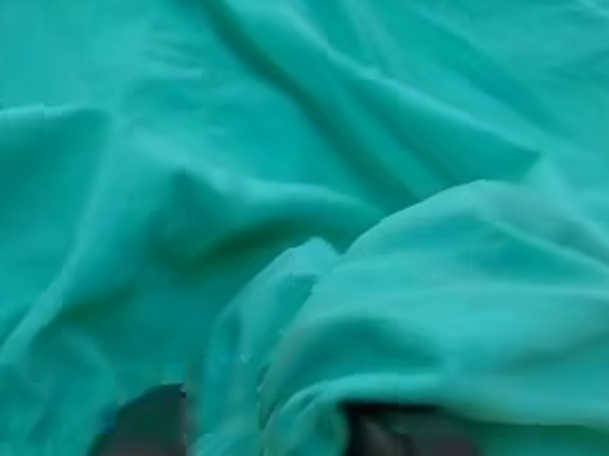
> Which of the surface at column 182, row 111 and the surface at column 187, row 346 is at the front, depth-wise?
surface at column 187, row 346
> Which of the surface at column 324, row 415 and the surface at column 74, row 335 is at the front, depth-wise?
surface at column 324, row 415
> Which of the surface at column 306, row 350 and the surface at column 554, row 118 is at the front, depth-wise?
surface at column 306, row 350
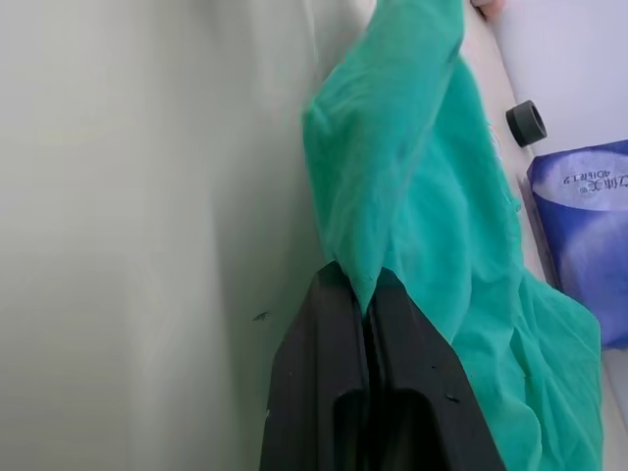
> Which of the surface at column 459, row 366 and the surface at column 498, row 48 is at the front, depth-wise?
surface at column 459, row 366
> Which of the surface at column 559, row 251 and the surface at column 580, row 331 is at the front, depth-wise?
surface at column 580, row 331
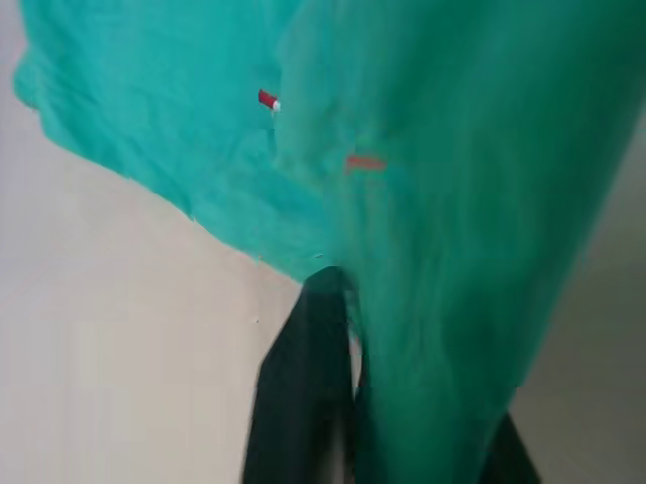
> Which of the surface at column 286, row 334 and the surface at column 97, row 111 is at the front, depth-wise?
surface at column 286, row 334
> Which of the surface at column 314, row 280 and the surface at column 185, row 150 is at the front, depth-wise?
surface at column 314, row 280
